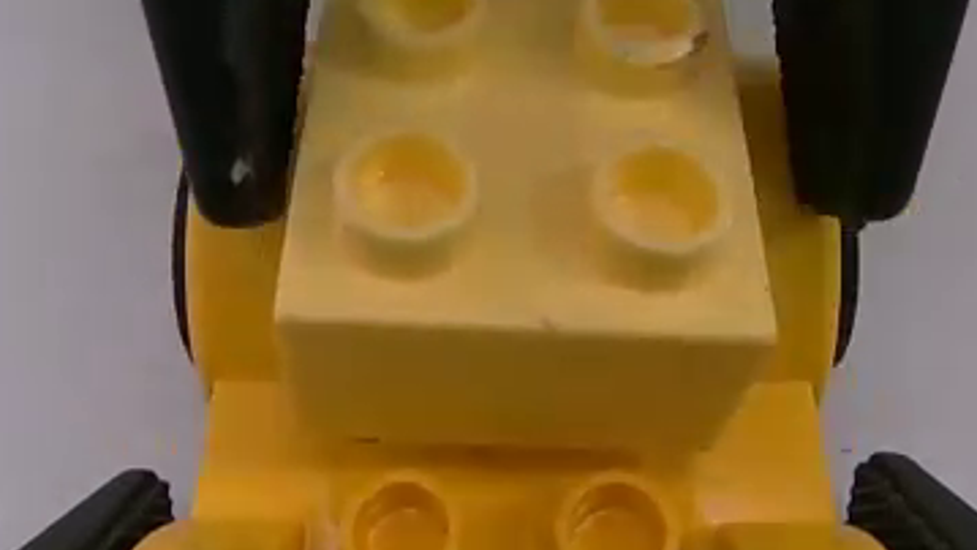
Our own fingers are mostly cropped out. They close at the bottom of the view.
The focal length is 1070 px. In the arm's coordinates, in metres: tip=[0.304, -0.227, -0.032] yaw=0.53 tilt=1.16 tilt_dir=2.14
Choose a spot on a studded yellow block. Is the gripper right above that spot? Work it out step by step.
Studded yellow block: pixel (526, 257)
Where the gripper would land: (510, 523)
Gap right in the image ≈ 0.004 m
Gap up in the image ≈ 0.006 m
Image right, in the arm's axes = (cos(yaw), sin(yaw)) = (cos(0.53), sin(0.53)) = (0.863, 0.506)
Image up, in the arm's axes = (-sin(yaw), cos(yaw)) = (-0.506, 0.863)
Move = gap right × image right + gap up × image up = 0.004 × (0.863, 0.506) + 0.006 × (-0.506, 0.863) = (0.000, 0.007) m
New position = tip + move = (0.304, -0.227) + (0.000, 0.007) = (0.304, -0.220) m
Length of the move = √(0.000² + 0.007²) = 0.007 m
Lined up (within 0.02 m)? 0.007 < 0.02, so yes
